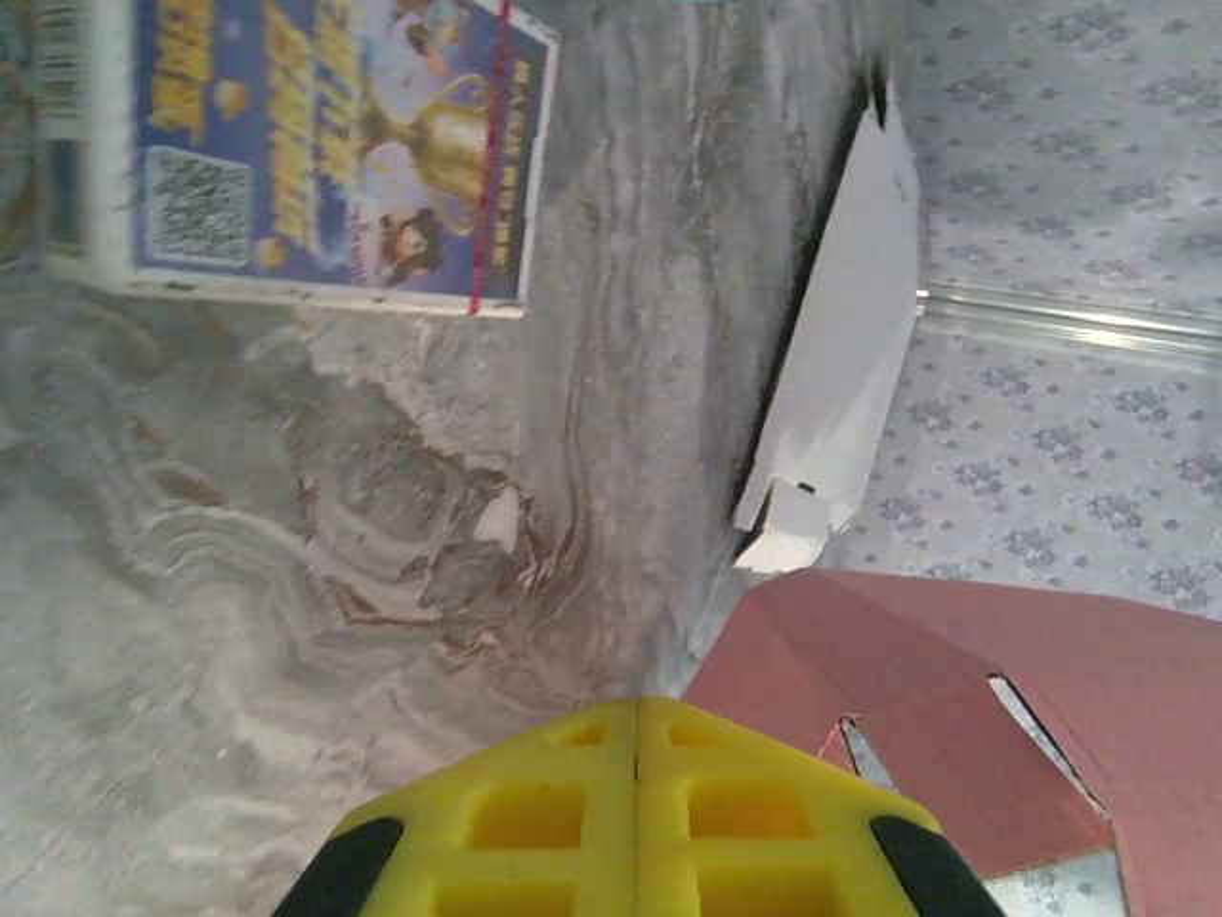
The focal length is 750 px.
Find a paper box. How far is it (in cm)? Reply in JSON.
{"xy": [264, 151], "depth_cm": 10.7}
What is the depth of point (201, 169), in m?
0.100
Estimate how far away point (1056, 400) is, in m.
0.795
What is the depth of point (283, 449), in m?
0.144
